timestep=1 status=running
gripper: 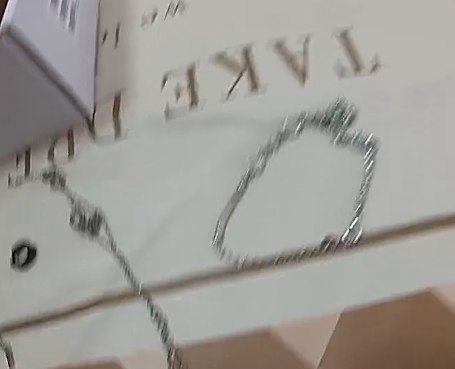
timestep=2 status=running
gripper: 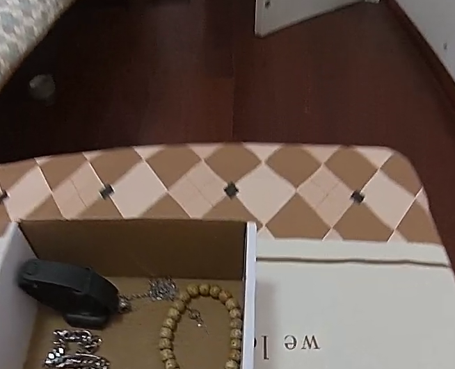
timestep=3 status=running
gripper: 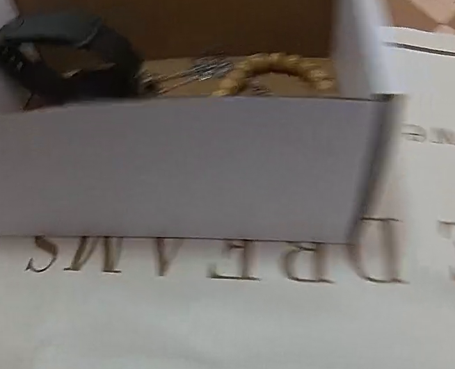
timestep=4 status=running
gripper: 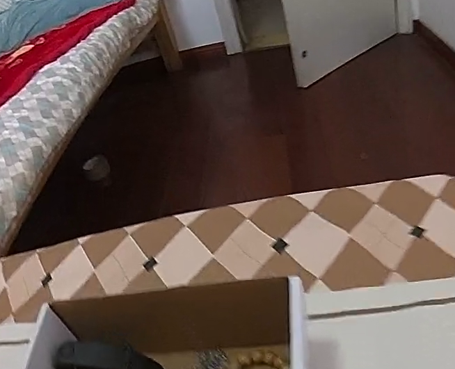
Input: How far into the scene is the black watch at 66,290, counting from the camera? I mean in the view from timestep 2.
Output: around 28 cm
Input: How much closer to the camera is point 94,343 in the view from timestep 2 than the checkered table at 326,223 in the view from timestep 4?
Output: 8 cm
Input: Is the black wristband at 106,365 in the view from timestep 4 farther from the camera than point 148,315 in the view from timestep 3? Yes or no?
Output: yes
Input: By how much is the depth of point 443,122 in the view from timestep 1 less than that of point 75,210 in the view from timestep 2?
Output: 24 cm
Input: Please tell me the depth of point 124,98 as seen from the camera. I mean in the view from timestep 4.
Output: around 201 cm
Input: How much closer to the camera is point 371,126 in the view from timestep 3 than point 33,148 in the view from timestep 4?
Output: 66 cm
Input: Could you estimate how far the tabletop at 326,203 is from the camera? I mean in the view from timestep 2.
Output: around 40 cm
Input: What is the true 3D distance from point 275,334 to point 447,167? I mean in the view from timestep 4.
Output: around 102 cm
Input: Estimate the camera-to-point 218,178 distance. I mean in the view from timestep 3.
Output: around 13 cm
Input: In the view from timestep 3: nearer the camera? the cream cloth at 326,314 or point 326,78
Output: the cream cloth at 326,314
